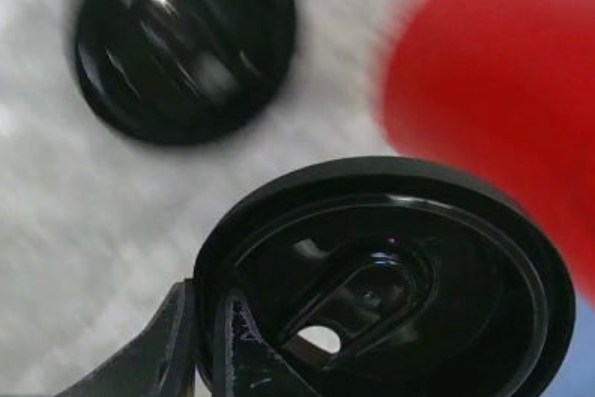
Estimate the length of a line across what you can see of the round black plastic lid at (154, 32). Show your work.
Actual size ~ 8.4 cm
Endpoints: (74, 32), (295, 32)
Size in pixels = 295 - 74 = 221 px
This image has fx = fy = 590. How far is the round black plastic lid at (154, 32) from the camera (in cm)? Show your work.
Distance = focal length * actual size / size in pixels = 590 * 8.4 / 221 = 22.4 cm
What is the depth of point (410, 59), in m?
0.254
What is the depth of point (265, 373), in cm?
8.9
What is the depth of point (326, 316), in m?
0.170
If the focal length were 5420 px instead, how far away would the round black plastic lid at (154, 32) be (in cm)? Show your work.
Distance = focal length * actual size / size in pixels = 5420 * 8.4 / 221 = 206.0 cm
